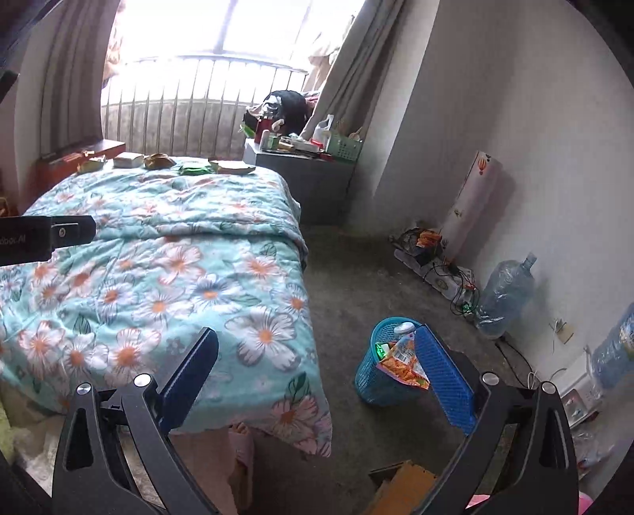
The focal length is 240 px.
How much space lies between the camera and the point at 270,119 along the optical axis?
45.40 inches

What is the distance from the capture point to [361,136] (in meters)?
1.311

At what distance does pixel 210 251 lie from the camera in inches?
11.75

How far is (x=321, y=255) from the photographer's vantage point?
1.230 meters

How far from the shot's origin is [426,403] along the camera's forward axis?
68.1 cm

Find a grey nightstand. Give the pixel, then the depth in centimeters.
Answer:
(305, 178), 122.2 centimeters

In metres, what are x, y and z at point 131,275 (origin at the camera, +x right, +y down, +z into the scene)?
(-0.214, 0.016, 0.229)

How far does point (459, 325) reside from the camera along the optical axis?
1046 millimetres

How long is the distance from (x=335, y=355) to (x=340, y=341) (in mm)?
64

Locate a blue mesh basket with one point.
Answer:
(377,384)

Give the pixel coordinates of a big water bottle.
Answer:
(503,297)

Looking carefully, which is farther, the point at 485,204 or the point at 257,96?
the point at 257,96

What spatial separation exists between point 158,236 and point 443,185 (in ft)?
5.542

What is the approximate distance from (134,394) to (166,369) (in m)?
0.020

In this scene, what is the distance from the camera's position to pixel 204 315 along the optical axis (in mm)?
214

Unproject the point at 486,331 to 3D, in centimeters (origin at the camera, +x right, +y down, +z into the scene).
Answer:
(91.7, 37.0, 102.4)

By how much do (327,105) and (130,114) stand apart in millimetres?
1874

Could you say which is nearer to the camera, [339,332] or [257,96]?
[339,332]

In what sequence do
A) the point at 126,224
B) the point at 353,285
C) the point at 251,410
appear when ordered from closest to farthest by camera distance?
the point at 251,410 → the point at 126,224 → the point at 353,285

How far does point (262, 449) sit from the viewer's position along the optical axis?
480mm
